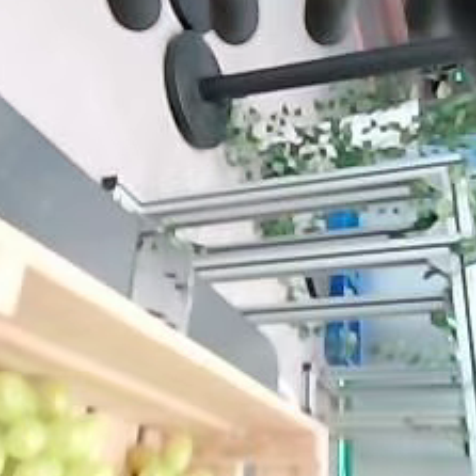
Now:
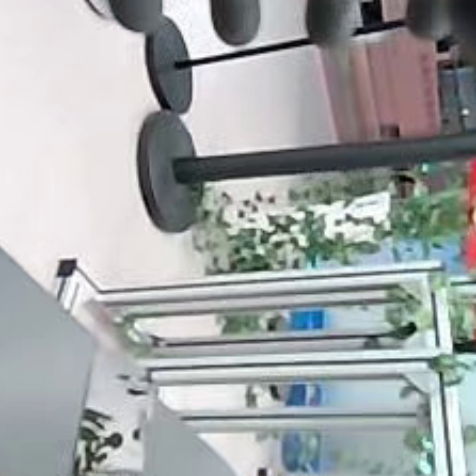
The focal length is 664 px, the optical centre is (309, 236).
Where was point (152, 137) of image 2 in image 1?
[177, 59]
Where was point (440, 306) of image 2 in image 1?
[460, 195]
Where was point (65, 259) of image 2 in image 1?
[106, 176]
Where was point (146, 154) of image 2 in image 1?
[173, 76]
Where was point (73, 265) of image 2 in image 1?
[115, 181]
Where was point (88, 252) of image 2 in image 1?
[127, 171]
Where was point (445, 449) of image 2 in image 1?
[467, 324]
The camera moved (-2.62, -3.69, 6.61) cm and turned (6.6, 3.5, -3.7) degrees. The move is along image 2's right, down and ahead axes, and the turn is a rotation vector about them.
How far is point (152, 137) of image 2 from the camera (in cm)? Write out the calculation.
In image 1: (177, 59)
Lens distortion: small
Without the rotation = (177, 59) rotated by (-6.6, -3.5, 3.7) degrees = (147, 128)
Parallax in y = 128 - 137 = -9 px, too small to triangulate
Depth ≈ 162.3 cm
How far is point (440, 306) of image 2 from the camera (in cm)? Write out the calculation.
In image 1: (460, 195)
Lens distortion: small
Without the rotation = (460, 195) rotated by (-6.6, -3.5, 3.7) degrees = (418, 280)
Parallax in y = 280 - 306 = -26 px
Pixels from centre = 280 - 236 = 44 px
Depth = (focal length * move down - pixels from centre * move ahead) / parallax = (664 * (-3.69) - 44 * 6.61) / (-26) = (-2450.16 - 290.84) / (-26) = -2741 / (-26) = 105.4 cm
